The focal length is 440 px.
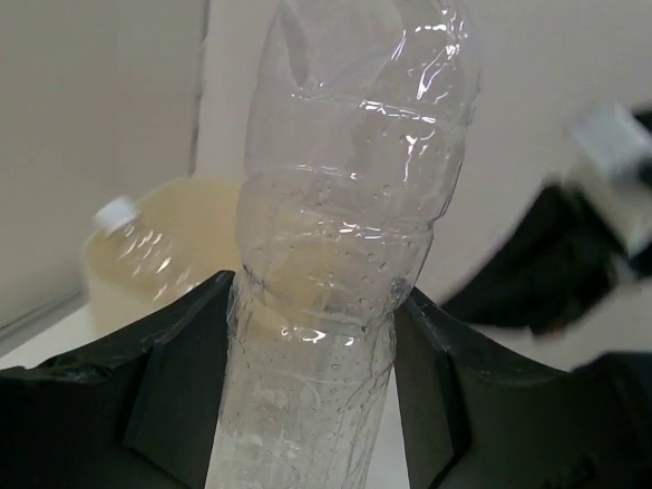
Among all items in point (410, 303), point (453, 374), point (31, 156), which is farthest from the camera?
point (31, 156)

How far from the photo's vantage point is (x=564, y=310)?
0.267 meters

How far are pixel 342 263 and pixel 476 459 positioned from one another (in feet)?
0.224

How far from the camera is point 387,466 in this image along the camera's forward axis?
55.2cm

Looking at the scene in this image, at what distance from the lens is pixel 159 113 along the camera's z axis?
25.41 inches

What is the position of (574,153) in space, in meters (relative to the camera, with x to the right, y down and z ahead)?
(0.277, -0.102, 0.481)

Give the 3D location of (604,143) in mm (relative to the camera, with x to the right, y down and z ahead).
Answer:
(141, -51, 218)

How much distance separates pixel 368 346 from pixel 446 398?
5.5 cm

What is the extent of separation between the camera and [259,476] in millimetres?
140

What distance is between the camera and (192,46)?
638 millimetres

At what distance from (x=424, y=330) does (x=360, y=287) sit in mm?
32

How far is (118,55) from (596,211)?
0.546 metres

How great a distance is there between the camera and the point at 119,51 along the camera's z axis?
53.3 cm

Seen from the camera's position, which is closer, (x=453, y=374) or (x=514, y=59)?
(x=453, y=374)

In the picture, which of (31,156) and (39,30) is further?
(31,156)

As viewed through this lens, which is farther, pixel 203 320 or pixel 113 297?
pixel 113 297

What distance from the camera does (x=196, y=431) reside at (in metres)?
0.108

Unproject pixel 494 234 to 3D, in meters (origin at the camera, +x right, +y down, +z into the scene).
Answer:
(0.217, -0.013, 0.561)

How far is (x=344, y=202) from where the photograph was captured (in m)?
0.124

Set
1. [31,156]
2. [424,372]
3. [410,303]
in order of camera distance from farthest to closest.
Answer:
[31,156]
[410,303]
[424,372]

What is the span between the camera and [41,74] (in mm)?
460

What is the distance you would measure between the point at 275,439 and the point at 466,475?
0.079 metres

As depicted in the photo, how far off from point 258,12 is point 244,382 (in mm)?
578
